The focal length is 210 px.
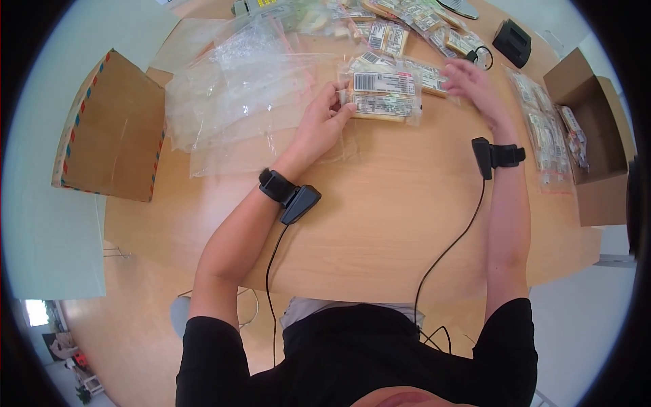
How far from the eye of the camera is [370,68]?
356 mm

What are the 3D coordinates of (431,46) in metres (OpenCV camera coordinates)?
(0.262, -0.391, 0.343)

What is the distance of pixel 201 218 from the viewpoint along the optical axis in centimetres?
39.4

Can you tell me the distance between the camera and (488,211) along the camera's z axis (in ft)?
0.95

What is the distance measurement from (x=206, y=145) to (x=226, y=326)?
1.065 ft

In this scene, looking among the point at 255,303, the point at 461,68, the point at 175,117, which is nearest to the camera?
the point at 461,68

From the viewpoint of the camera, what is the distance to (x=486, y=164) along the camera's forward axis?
0.885 feet

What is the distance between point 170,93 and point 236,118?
0.22m

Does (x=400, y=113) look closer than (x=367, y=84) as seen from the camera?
No

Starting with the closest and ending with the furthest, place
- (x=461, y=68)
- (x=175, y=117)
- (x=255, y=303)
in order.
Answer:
1. (x=461, y=68)
2. (x=175, y=117)
3. (x=255, y=303)

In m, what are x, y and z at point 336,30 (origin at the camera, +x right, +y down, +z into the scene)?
(0.033, -0.427, 0.371)

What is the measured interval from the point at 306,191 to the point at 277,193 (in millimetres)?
44

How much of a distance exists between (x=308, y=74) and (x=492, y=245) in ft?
1.61

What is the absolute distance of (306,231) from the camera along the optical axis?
357 millimetres

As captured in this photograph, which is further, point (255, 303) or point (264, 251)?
point (255, 303)

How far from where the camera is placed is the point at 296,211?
0.32 m

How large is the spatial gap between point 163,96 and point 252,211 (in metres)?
0.39

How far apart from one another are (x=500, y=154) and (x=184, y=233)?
2.102ft

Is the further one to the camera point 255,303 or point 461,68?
point 255,303

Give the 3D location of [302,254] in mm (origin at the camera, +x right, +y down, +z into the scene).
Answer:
(-34, 80, 355)

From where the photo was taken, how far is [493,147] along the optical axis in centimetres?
24.9

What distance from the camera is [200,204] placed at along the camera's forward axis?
1.280ft

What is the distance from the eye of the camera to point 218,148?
1.208 ft
